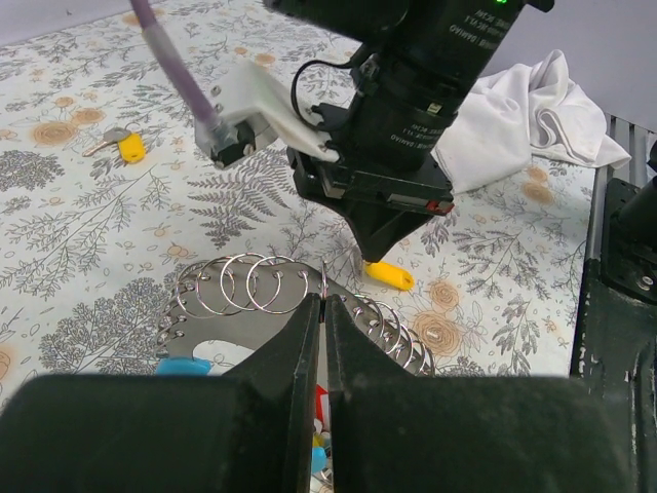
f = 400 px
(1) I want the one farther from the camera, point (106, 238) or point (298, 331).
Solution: point (106, 238)
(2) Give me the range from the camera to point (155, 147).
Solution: 40.4cm
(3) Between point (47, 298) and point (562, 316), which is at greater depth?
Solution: point (562, 316)
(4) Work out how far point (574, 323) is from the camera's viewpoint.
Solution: 35.0cm
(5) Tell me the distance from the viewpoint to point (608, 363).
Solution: 32.6cm
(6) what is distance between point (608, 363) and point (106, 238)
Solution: 42.4cm
